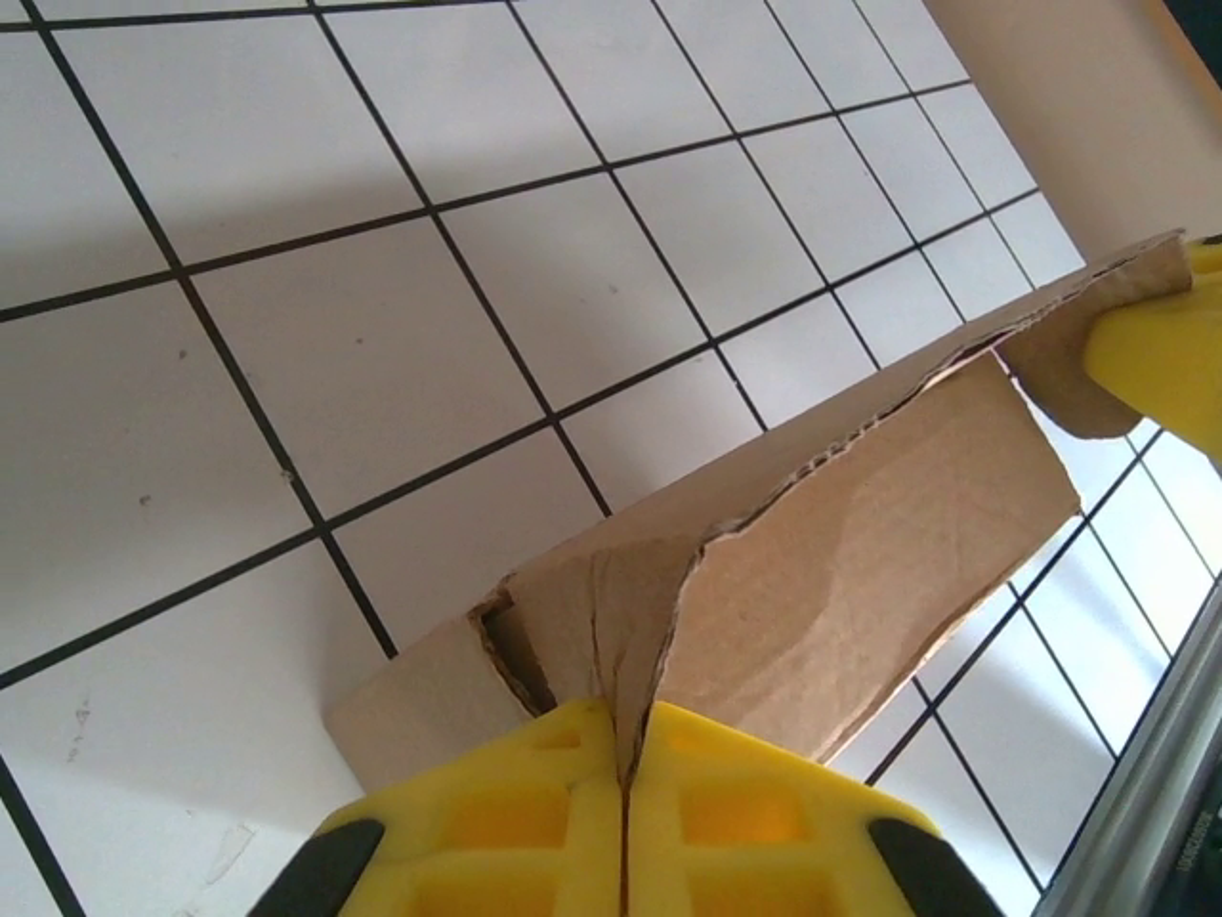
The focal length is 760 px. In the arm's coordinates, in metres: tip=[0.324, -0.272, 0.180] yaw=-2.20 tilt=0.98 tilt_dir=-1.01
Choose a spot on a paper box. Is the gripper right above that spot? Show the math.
Paper box: at (860, 554)
Where the gripper would land: (359, 767)
Gap right in the picture ~ 0.062 m
Gap up in the picture ~ 0.036 m
Picture right, in the arm's axes = (cos(yaw), sin(yaw)) = (cos(-2.20), sin(-2.20)) = (-0.589, -0.808)
Picture up, in the arm's axes = (-sin(yaw), cos(yaw)) = (0.808, -0.589)
Move = gap right * picture right + gap up * picture up = 0.062 * (-0.589, -0.808) + 0.036 * (0.808, -0.589) = (-0.007, -0.071) m
Goal = tip + move = (0.324, -0.272) + (-0.007, -0.071) = (0.317, -0.343) m
Length of the move = sqrt((-0.007)**2 + (-0.071)**2) = 0.071 m
Lined up (within 0.02 m)? 0.071 >= 0.02, so no
